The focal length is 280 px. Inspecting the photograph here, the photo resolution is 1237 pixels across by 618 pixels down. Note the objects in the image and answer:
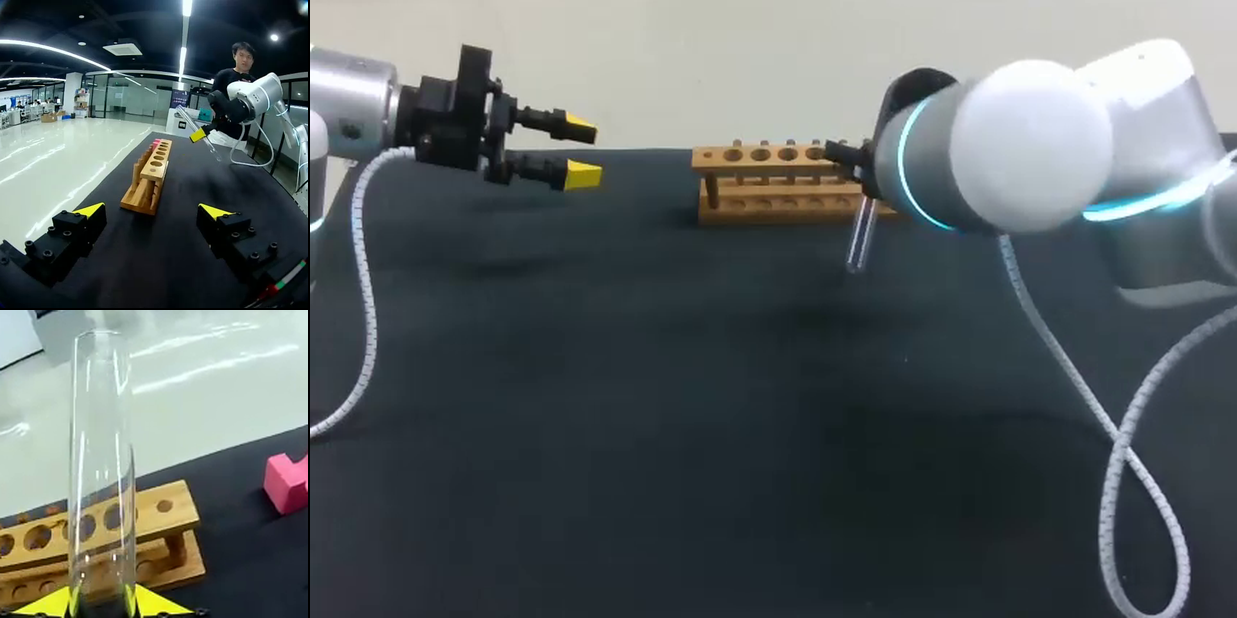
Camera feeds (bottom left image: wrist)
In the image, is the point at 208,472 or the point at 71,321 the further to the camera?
the point at 71,321

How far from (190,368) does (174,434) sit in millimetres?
1046

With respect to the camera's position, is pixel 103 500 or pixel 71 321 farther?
pixel 71 321

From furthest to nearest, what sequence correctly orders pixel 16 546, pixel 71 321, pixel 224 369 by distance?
pixel 71 321, pixel 224 369, pixel 16 546

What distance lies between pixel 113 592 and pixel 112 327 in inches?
182.71

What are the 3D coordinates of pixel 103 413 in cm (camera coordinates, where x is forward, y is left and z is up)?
(11.3, 2.1, 2.1)

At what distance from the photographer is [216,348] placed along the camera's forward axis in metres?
2.81

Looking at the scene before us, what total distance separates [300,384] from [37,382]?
114.98 inches

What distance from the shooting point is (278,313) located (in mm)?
3629

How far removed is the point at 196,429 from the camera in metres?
1.78

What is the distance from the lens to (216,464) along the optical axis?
0.31m

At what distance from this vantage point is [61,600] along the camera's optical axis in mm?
89

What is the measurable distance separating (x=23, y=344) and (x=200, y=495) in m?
4.89

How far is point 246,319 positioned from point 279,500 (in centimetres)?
401.4

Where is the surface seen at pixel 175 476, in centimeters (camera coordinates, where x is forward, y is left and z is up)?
(31.0, -2.4, -1.4)

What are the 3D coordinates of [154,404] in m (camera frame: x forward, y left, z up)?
(2.142, -0.012, 0.467)

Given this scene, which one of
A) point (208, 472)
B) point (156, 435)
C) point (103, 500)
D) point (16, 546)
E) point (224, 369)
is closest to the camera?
point (103, 500)

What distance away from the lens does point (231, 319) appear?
3.50 meters

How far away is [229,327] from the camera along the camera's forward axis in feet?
10.70

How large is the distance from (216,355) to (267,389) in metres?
0.88

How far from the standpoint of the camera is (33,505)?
1524mm

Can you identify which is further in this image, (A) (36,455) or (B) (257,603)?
(A) (36,455)

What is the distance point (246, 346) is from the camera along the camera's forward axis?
2749 millimetres
